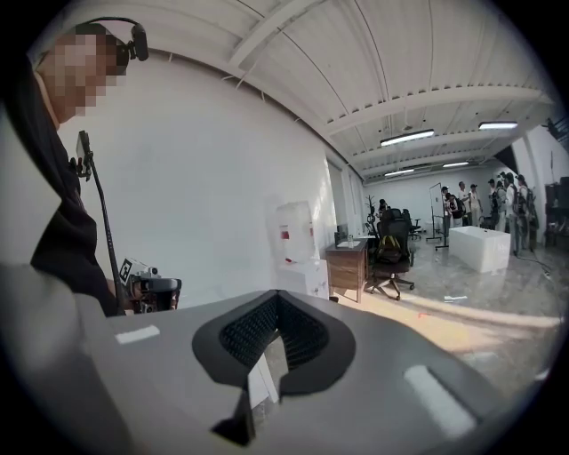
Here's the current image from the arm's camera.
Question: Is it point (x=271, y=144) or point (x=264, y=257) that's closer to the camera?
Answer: point (x=264, y=257)

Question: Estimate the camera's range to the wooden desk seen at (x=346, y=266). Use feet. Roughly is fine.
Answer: 5

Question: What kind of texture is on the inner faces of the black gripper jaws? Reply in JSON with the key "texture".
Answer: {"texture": "a grid-like mesh"}

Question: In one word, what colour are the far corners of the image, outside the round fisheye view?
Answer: Black

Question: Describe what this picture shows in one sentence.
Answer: A fisheye view over a grey device with black gripper jaws shows a large white-walled room with a person in black on the left, a wooden desk and office chairs in the middle, and a group of people standing near a white box-like table on the right.

